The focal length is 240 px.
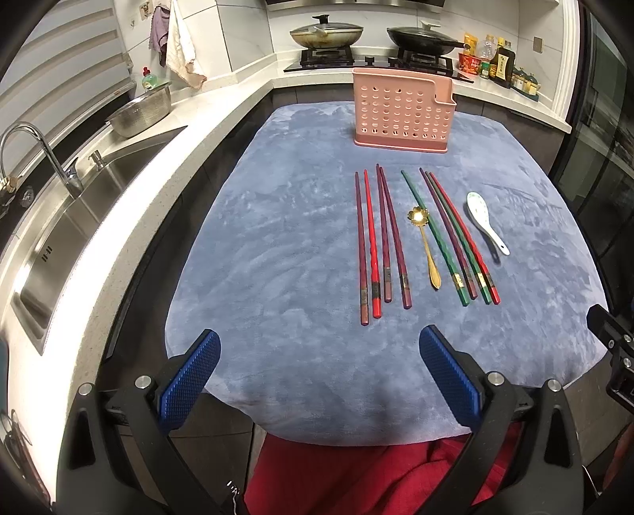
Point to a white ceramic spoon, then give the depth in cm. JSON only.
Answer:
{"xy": [486, 222], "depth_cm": 28.3}

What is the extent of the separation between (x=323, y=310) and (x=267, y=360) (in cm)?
7.9

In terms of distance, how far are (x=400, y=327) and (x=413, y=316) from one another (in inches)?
0.73

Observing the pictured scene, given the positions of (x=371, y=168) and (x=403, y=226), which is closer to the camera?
(x=403, y=226)

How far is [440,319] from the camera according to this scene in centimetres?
22.8

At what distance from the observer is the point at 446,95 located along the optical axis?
0.342 m

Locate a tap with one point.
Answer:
(55, 161)

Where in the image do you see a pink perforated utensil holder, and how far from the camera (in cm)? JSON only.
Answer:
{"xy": [402, 109], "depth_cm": 34.6}

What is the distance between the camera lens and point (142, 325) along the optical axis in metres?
0.279

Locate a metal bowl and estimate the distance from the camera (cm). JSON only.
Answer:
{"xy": [141, 113], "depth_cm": 52.3}

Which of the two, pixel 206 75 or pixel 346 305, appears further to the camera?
pixel 206 75

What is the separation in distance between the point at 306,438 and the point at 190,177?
43.2 cm

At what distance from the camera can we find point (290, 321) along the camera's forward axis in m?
0.248

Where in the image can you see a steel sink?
(79, 222)

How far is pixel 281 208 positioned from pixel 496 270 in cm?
30.9

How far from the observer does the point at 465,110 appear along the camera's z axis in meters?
0.674

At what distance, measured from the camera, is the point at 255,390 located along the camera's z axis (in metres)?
0.211

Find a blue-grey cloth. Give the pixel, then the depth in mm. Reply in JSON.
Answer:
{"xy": [277, 258], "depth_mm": 294}

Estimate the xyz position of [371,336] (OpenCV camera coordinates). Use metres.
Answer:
(0.054, 0.079, 0.230)

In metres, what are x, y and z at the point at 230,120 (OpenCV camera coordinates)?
(-0.207, -0.322, 0.483)

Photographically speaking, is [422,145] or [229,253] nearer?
[229,253]

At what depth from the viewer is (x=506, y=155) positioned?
1.305 ft

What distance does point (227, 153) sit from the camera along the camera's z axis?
518 mm
